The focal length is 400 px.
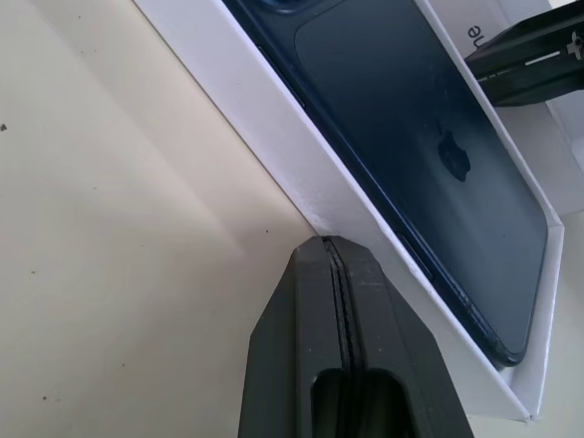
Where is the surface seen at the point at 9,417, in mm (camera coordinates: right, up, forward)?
(-48, -34, 66)

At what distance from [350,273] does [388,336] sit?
0.048ft

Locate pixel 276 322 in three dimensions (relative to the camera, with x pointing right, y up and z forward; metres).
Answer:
(-0.003, -0.018, 0.067)

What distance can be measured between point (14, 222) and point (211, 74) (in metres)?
0.051

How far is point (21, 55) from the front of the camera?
0.259 ft

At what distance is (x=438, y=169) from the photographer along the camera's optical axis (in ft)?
0.355

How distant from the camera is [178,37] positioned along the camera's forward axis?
88 millimetres

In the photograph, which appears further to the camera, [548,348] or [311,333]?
[548,348]

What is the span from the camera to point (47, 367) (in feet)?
0.231

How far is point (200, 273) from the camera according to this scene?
8.9cm

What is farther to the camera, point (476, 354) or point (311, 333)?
point (476, 354)

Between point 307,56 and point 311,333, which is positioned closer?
point 311,333

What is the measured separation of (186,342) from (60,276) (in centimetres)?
2.8

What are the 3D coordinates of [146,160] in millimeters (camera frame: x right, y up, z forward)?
(-33, 13, 89)

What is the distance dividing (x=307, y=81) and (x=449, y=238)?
0.174 feet

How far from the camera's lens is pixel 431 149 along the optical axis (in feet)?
0.359

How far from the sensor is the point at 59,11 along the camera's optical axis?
86 millimetres

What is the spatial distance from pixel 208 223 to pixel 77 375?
4.0 centimetres

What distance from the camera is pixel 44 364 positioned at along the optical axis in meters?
0.070

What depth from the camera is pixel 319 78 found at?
8.9 centimetres

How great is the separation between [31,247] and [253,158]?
5.3 cm
